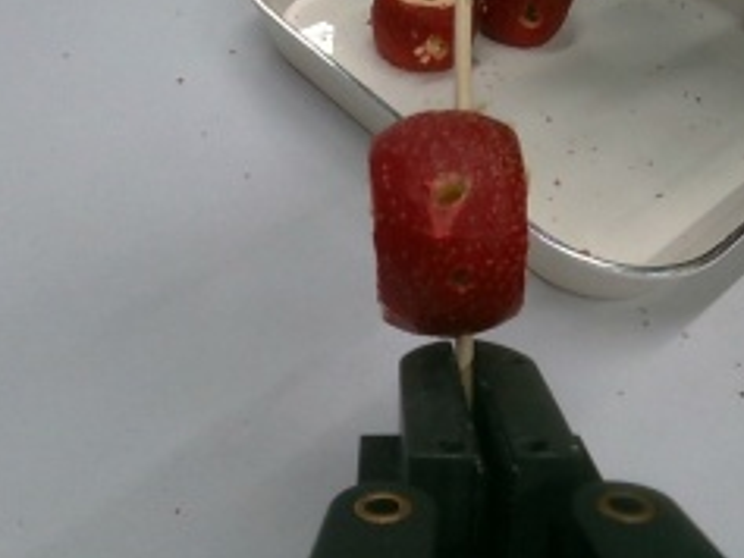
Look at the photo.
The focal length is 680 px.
**Suppose the tray seen at (701, 98) gets nudged to the right in the picture; would it end up more centred?**
no

**If this photo were flipped left to right, which half would the part of the tray seen at (701, 98) appear in, right or left?**
left

